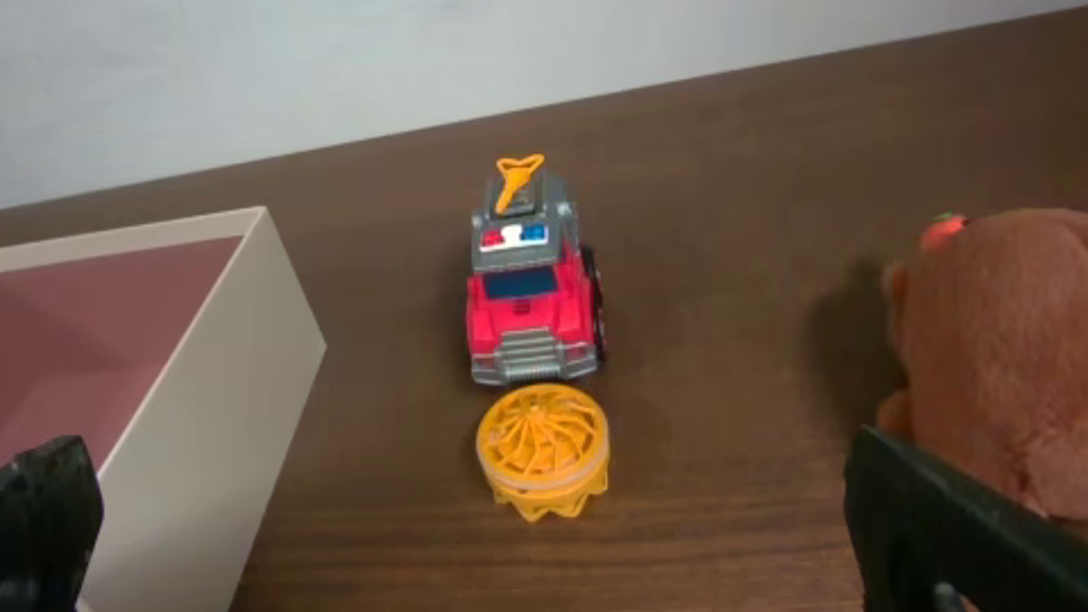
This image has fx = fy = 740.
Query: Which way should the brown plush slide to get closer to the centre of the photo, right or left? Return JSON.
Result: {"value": "left"}
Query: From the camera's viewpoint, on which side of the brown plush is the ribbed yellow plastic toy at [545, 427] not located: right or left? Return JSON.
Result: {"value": "right"}
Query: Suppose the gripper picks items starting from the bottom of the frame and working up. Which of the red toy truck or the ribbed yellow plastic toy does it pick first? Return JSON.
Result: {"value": "the ribbed yellow plastic toy"}
